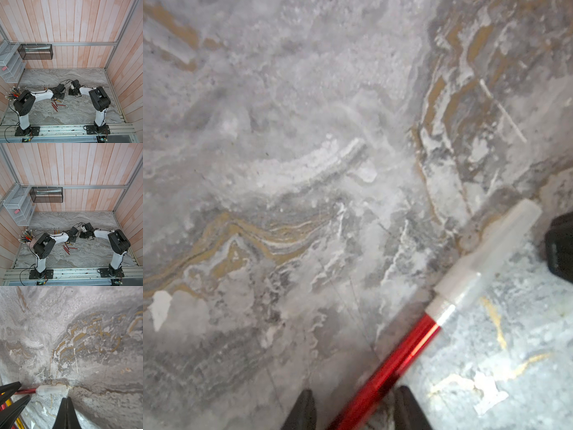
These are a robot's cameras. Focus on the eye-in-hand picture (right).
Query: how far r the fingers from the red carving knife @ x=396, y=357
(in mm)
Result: About 19 millimetres.
